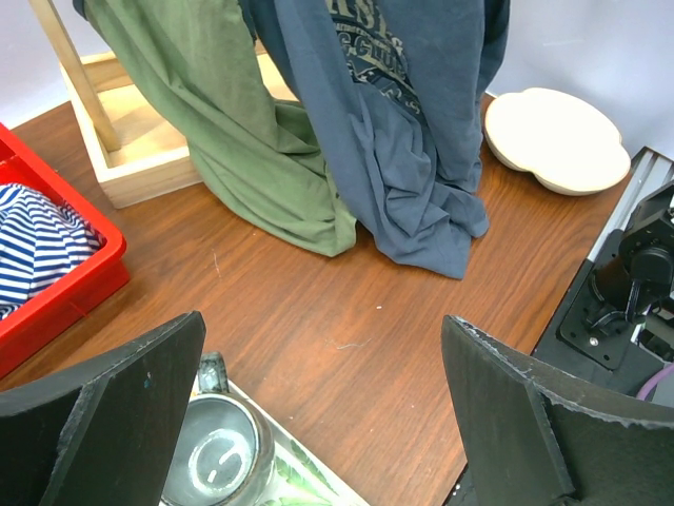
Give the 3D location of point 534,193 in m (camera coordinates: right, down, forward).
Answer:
(0.272, -0.090, 0.582)

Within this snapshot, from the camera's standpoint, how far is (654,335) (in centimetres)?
47.3

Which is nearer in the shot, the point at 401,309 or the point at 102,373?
the point at 102,373

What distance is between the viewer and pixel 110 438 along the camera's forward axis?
88 millimetres

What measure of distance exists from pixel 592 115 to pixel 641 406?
0.69m

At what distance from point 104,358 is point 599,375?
0.49 meters

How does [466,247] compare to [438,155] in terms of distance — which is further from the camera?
[466,247]

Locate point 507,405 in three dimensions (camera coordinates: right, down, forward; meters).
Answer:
(0.037, 0.033, 0.091)

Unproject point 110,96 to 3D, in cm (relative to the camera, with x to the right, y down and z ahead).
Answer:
(-34.2, -23.4, 59.4)

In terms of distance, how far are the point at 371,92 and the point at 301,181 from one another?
13.0cm

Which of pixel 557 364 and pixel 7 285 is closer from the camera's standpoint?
pixel 7 285

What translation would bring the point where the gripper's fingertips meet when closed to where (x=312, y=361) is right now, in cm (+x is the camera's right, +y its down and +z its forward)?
(-2.5, 8.5, 28.1)

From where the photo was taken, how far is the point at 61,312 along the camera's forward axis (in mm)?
393

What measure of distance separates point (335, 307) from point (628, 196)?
0.47 m

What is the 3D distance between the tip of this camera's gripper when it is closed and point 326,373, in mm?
292

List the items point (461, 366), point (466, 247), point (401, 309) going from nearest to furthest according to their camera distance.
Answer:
point (461, 366) < point (401, 309) < point (466, 247)

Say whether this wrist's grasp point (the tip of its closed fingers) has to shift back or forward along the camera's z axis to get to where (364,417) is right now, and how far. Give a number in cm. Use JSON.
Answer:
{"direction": "forward", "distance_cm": 25.6}

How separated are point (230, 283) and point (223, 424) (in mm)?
178

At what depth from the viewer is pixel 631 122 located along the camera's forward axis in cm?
64.1

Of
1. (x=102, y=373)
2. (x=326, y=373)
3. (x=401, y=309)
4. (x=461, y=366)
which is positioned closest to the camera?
(x=102, y=373)

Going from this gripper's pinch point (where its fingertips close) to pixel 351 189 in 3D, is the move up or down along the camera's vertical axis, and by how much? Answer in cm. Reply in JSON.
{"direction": "up", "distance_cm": 10.0}

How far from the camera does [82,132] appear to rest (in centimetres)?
49.7

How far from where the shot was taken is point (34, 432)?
6.6 cm

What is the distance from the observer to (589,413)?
2.51 inches

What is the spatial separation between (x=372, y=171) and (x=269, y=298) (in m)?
0.18

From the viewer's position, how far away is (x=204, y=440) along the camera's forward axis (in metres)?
0.33

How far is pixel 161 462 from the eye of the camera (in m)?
0.11
